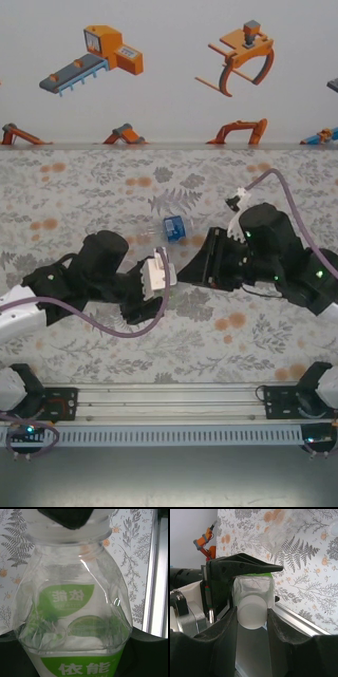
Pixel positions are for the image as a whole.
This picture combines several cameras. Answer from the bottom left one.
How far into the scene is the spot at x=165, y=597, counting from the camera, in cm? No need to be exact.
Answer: 30 centimeters
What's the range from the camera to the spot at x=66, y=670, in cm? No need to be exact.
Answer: 6 centimeters
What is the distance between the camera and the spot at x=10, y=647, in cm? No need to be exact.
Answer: 5 centimeters
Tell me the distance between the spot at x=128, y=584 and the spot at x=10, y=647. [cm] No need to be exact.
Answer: 28 centimeters
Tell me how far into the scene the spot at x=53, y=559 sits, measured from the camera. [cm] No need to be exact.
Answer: 33 centimeters
